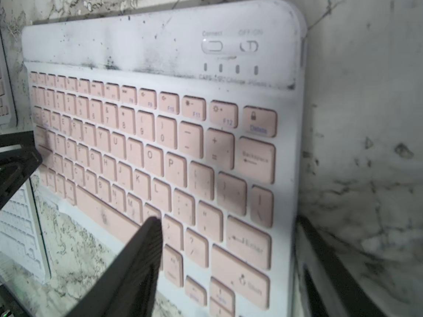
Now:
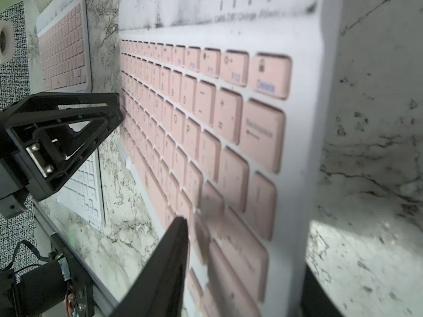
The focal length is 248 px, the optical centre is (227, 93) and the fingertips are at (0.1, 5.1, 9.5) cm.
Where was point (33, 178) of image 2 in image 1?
out of view
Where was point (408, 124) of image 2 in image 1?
[364, 167]
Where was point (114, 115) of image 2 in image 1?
[29, 158]
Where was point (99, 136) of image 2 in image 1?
[11, 185]
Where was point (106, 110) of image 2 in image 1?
[19, 154]
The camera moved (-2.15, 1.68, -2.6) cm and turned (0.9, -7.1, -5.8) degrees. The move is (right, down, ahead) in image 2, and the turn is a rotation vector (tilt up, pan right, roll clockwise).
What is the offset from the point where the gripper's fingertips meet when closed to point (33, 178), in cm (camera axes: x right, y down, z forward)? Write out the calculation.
Same point in image 1: out of view, so can't triangulate
Estimated depth: about 19.7 cm
Right of the camera: about -15.4 cm
Down from the camera: about 6.3 cm
From the fingertips = (right, down, depth) - fingertips = (-15.4, 6.3, 19.7) - (0.1, 5.1, 9.5) = (-15.5, 1.2, 10.2) cm
Between the fingers? no
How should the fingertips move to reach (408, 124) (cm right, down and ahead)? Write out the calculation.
Same point in image 1: (364, 167)
Lens distortion: small
Without the rotation = (364, 167) rotated by (-0.9, 7.1, 5.8) degrees = (399, 194)
Disparity in y = 194 - 124 = 70 px
Pixels from centre = 194 - 93 = 101 px
Depth = (focal length * move down - pixels from centre * move ahead) / disparity = (248 * 1.68 - 101 * (-2.6)) / 70 = (416.64 - (-262.6)) / 70 = 679.24 / 70 = 9.7 cm
Right of the camera = (x - centre x) * depth / focal length = (408 - 227) * 9.7 / 248 = 7.1 cm
Down from the camera = (y - centre y) * depth / focal length = (124 - 93) * 9.7 / 248 = 1.2 cm
From the fingertips = (right, down, depth) - fingertips = (7.1, 1.2, 9.7) - (0.1, 5.1, 9.5) = (7.0, -3.9, 0.2) cm
Between the fingers? no
